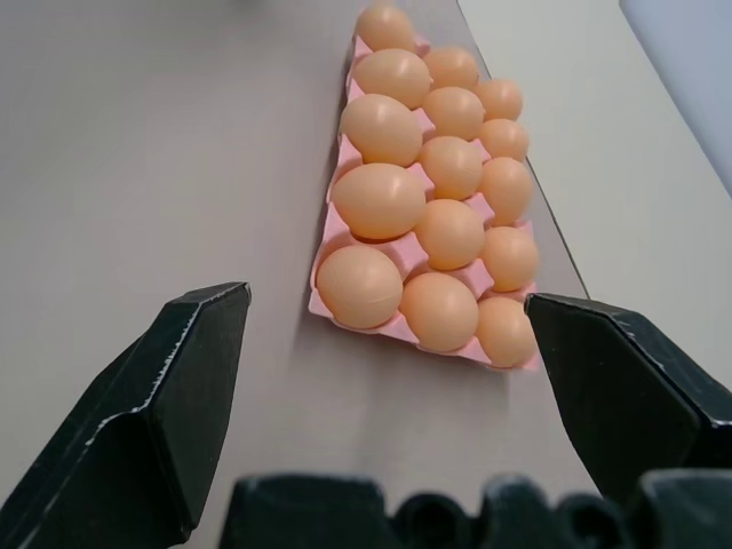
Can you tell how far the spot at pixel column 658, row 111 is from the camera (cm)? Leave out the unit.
56.1
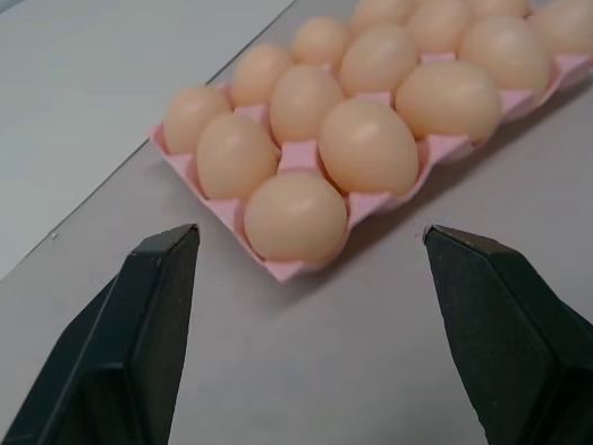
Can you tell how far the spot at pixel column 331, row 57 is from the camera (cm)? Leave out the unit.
23.1
